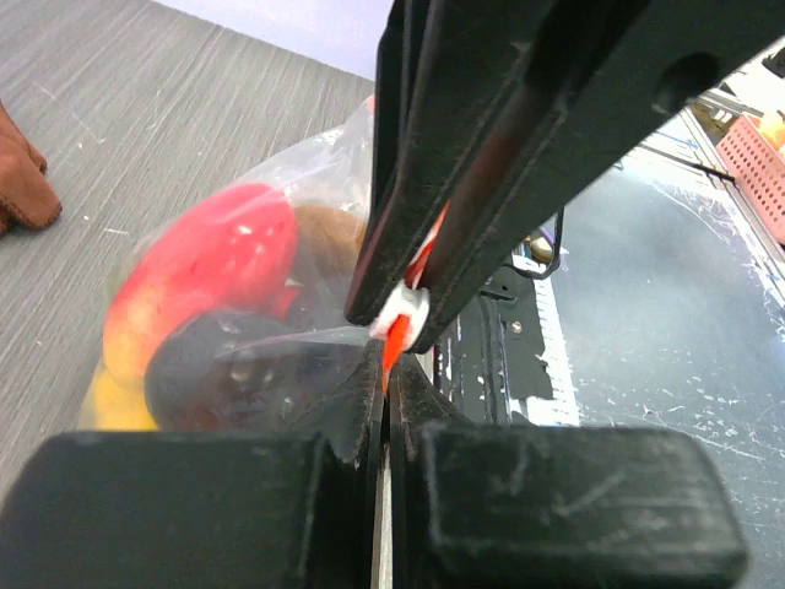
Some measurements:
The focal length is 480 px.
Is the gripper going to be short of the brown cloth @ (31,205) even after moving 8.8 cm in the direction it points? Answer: Yes
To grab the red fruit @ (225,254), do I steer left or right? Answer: left
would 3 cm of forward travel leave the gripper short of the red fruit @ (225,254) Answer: Yes
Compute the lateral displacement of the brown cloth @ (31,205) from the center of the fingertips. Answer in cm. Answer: left 25.1
